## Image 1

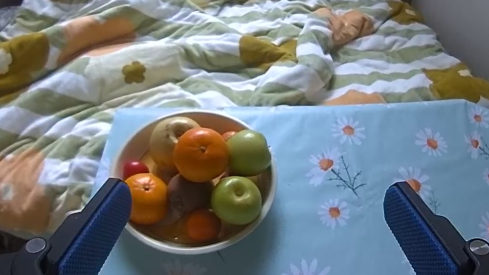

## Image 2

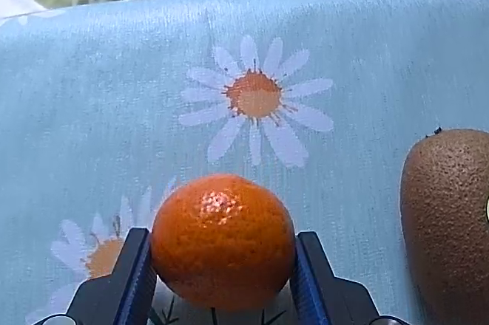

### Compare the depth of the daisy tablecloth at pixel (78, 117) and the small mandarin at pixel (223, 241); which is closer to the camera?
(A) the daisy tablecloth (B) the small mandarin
B

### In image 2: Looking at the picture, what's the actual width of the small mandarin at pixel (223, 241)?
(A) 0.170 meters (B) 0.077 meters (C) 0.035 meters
C

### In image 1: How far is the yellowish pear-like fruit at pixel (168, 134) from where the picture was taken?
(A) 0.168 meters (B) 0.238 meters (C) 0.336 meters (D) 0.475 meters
C

